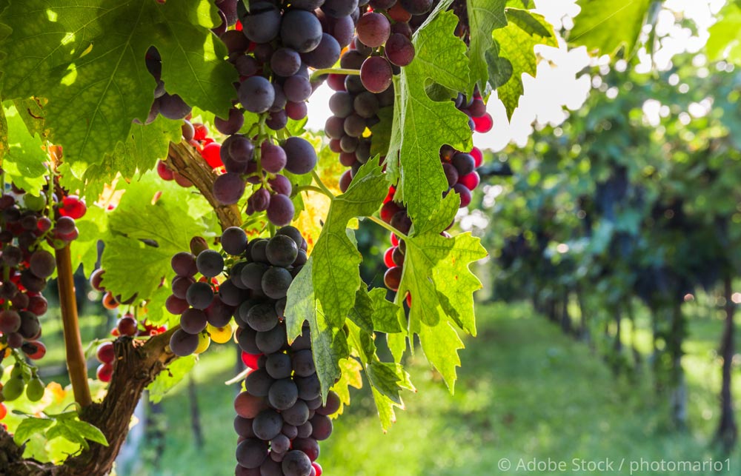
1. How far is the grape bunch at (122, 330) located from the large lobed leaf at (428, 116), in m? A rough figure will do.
0.25m
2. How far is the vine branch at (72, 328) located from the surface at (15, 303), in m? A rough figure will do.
0.04m
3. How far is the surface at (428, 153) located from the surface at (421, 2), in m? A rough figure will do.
0.07m
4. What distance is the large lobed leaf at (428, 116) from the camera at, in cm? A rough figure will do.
44cm
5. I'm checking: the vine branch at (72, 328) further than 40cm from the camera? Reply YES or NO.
YES
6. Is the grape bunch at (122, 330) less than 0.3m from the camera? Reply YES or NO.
NO
